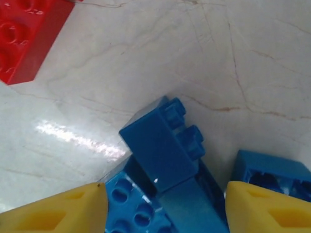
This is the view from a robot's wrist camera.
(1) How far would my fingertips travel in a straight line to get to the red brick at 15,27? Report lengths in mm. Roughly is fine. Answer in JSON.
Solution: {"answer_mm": 95}
